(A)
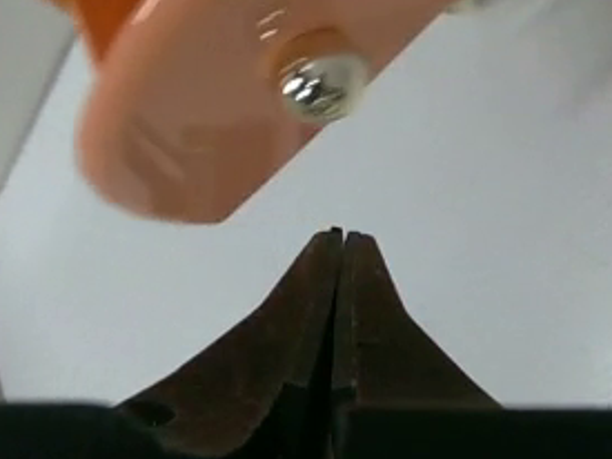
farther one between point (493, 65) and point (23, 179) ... point (23, 179)
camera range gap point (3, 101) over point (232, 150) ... 542 mm
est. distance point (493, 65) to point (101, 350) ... 487 mm
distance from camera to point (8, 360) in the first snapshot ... 949 mm
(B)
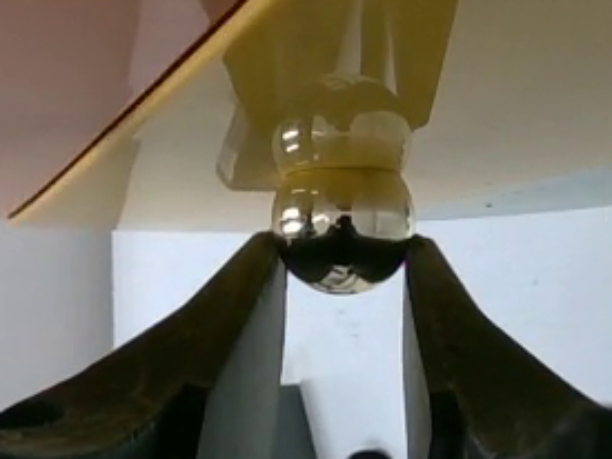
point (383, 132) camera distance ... 123 mm
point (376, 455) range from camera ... 407 mm
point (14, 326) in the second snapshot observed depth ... 963 mm
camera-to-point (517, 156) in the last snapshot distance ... 147 mm
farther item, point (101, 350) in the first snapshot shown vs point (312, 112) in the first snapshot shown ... point (101, 350) in the first snapshot shown
